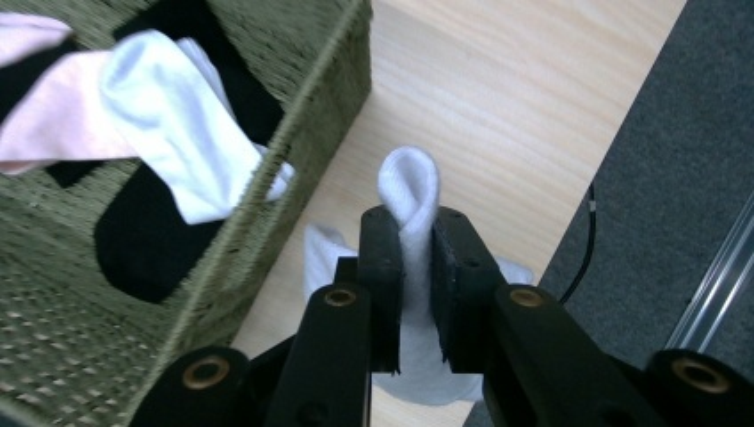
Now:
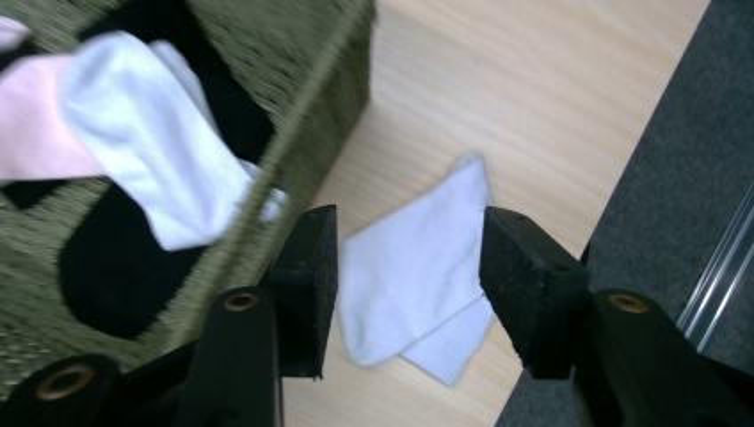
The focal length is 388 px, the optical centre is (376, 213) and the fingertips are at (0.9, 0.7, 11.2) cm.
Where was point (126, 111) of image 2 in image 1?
[156, 99]
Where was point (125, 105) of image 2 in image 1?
[155, 95]
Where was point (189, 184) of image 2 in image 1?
[209, 164]
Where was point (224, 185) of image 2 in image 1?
[240, 165]
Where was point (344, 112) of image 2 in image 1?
[346, 100]
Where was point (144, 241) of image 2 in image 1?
[170, 215]
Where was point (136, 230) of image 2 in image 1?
[162, 205]
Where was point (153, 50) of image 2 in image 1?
[180, 46]
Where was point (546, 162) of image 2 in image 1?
[533, 147]
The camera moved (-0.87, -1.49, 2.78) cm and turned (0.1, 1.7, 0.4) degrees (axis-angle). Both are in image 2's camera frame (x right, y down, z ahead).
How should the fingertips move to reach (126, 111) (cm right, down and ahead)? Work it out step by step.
Same point in image 1: (156, 99)
Lens distortion: small
Corrected for the turn = (156, 99) rotated by (-0.1, -1.7, -0.4) degrees = (140, 99)
Parallax in x = 140 − 126 = 14 px
Pixels from centre = 140 − 376 = -236 px
Depth = (focal length × move right − pixels from centre × move ahead) / parallax = (388 × (-0.87) − (-236) × 2.78) / 14 = (-337.56 − (-656.08)) / 14 = 318.52 / 14 = 22.8 cm
Right of the camera ≈ -14.9 cm
Down from the camera ≈ -6.0 cm
From the fingertips = (right, down, depth) − fingertips = (-14.9, -6.0, 22.8) − (0.9, 0.7, 11.2) = (-15.8, -6.7, 11.6) cm
Between the fingers? no
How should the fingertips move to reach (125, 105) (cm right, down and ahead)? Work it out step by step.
Same point in image 1: (155, 95)
Lens distortion: small
Corrected for the turn = (155, 95) rotated by (-0.1, -1.7, -0.4) degrees = (139, 95)
Parallax in x = 139 − 125 = 14 px
Pixels from centre = 139 − 376 = -237 px
Depth = (focal length × move right − pixels from centre × move ahead) / parallax = (388 × (-0.87) − (-237) × 2.78) / 14 = (-337.56 − (-658.86)) / 14 = 321.3 / 14 = 22.9 cm
Right of the camera ≈ -15.0 cm
Down from the camera ≈ -6.4 cm
From the fingertips = (right, down, depth) − fingertips = (-15.0, -6.4, 22.9) − (0.9, 0.7, 11.2) = (-15.9, -7.1, 11.7) cm
Between the fingers? no
